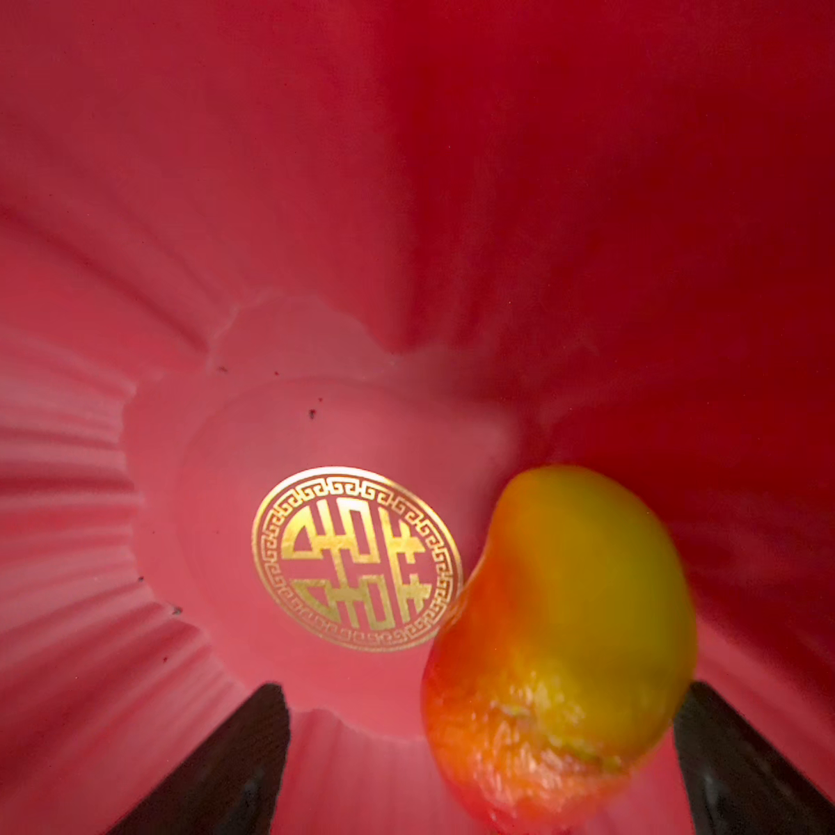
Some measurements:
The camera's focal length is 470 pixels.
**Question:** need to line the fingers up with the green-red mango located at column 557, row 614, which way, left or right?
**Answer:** right

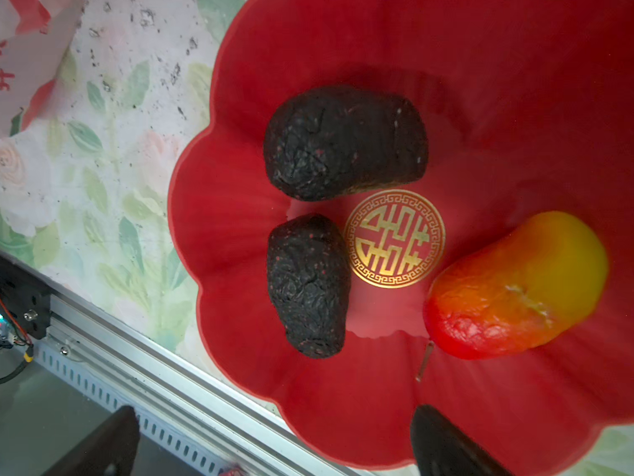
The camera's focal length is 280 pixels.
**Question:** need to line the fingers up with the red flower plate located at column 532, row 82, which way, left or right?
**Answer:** right

